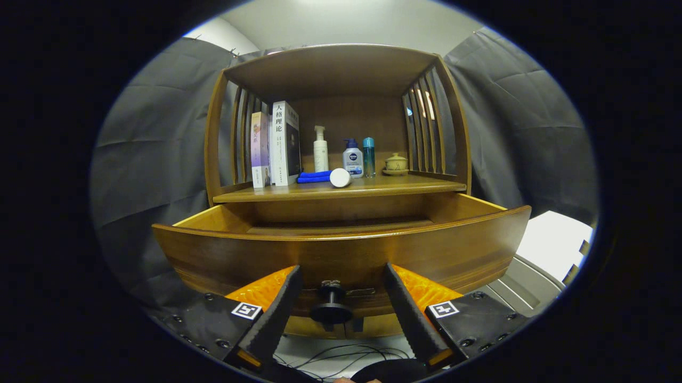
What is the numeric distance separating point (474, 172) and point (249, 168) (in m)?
1.10

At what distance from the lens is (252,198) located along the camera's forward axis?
305 millimetres

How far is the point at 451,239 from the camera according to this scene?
140 millimetres

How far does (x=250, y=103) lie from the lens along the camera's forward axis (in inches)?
17.09

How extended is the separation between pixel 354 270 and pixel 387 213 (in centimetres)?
34.2

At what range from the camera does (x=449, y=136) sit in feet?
2.92

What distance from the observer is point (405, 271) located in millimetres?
124

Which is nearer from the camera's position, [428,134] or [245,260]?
[245,260]

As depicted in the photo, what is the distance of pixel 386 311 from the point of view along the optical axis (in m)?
0.15

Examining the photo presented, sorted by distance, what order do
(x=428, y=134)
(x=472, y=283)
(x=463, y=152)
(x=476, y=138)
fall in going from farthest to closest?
(x=476, y=138)
(x=428, y=134)
(x=463, y=152)
(x=472, y=283)

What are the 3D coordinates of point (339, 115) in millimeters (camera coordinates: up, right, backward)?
(370, -22, -609)

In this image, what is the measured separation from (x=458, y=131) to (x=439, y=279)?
334 mm

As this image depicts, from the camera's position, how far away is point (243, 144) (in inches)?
16.73

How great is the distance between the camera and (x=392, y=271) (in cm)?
12.5

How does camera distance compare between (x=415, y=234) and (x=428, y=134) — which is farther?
(x=428, y=134)

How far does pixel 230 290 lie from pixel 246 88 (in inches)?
24.17

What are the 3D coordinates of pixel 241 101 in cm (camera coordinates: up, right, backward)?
(35.6, -33.2, -40.1)

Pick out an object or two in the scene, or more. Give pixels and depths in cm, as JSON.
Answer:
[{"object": "drawer", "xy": [341, 250], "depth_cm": 13.7}, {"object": "small lidded pot", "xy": [395, 164], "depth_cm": 54.5}, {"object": "white jar", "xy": [341, 178], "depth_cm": 34.1}, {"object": "countertop", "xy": [373, 188], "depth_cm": 32.3}, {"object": "cabinet", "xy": [341, 69], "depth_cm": 37.2}, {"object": "blue cloth", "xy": [313, 175], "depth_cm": 48.0}]
